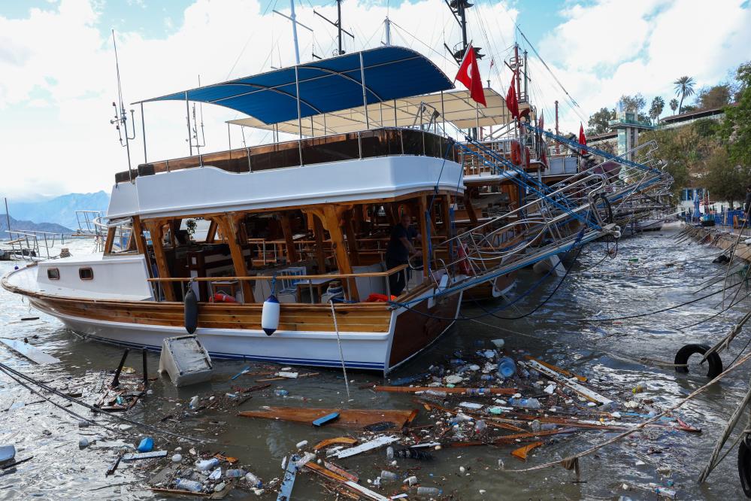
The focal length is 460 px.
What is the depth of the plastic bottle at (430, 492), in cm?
489.1
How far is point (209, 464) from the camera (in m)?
5.598
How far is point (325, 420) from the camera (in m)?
6.545
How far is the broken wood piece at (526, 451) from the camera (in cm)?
553.9
